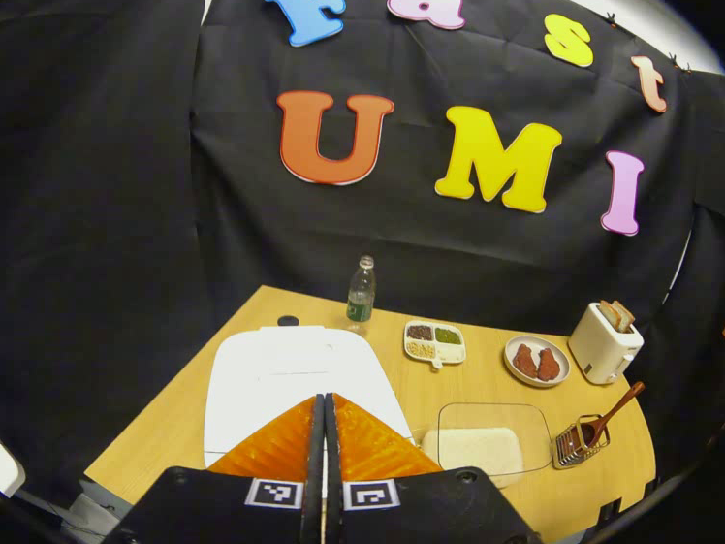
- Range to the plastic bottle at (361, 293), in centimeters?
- 62.5 cm
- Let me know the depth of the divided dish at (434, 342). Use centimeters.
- 65.8 cm
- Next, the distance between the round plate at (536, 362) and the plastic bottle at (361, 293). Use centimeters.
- 44.3 cm
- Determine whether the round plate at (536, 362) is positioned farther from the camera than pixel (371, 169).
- Nope
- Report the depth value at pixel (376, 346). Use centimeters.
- 64.2 cm
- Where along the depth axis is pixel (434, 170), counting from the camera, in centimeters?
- 74.2 cm
